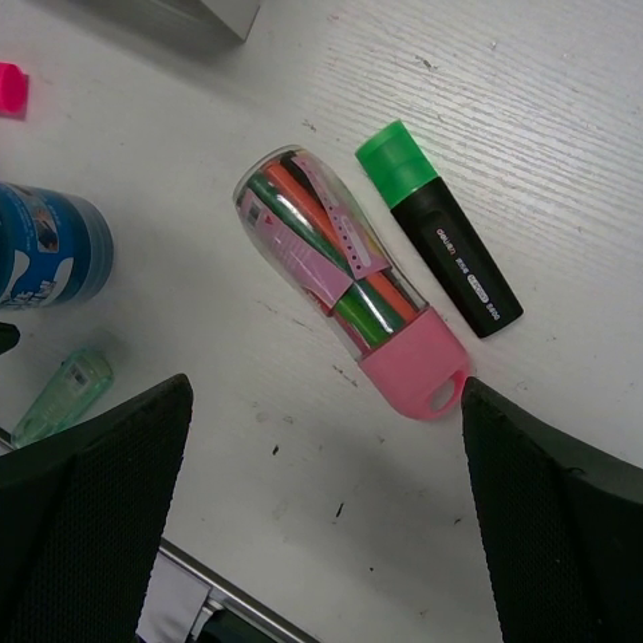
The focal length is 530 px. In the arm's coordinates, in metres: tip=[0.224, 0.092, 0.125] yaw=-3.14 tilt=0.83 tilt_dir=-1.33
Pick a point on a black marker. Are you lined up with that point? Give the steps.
Black marker: pixel (419, 200)
Spot straight below the gripper: (378, 353)
Error right in the picture ≈ 0.013 m
Error up in the picture ≈ 0.066 m
Picture right, in the arm's axes = (cos(yaw), sin(yaw)) = (cos(-3.14), sin(-3.14)) = (-1.000, -0.002)
Picture up, in the arm's axes = (-sin(yaw), cos(yaw)) = (0.002, -1.000)
Move = error right × picture right + error up × picture up = 0.013 × (-1.000, -0.002) + 0.066 × (0.002, -1.000) = (-0.013, -0.066) m
New position = tip + move = (0.224, 0.092) + (-0.013, -0.066) = (0.211, 0.026) m
Length of the move = √((-0.013)² + (-0.066)²) = 0.067 m
Lined up (within 0.02 m)? 0.067 ≥ 0.02, so no
